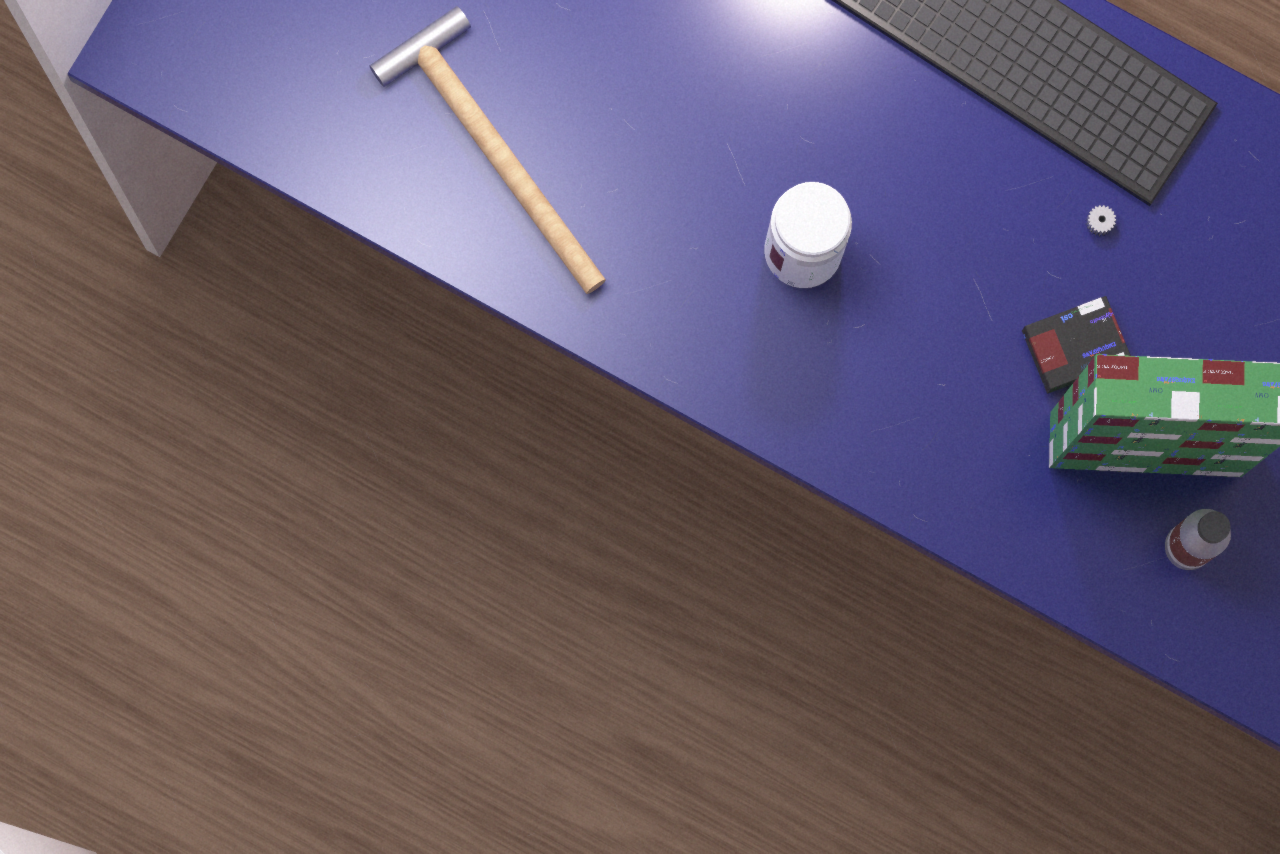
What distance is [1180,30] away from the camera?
14.159 feet

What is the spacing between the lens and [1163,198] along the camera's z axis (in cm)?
343.6

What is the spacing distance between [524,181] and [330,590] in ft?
3.066

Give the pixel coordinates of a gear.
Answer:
(1098, 225)

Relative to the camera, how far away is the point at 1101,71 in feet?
11.288

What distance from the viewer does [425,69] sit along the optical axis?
11.237ft

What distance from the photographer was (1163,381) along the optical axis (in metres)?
3.089

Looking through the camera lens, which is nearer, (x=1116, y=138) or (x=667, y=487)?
(x=1116, y=138)

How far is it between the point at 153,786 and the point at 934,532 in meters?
1.223

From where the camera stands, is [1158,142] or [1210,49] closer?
[1158,142]

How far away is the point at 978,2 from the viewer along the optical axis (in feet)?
11.322

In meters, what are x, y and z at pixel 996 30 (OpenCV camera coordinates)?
(0.370, -0.412, 3.449)

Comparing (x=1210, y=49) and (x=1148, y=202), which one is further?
(x=1210, y=49)

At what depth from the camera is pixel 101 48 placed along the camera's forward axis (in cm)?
344.3

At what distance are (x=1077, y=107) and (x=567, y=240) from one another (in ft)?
1.793

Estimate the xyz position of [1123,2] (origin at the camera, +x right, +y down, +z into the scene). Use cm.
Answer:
(62.9, -55.3, 432.1)

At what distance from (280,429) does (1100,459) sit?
4.177 feet

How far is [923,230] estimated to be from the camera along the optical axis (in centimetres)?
342.5

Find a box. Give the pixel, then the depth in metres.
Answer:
(1073, 342), 3.381 metres
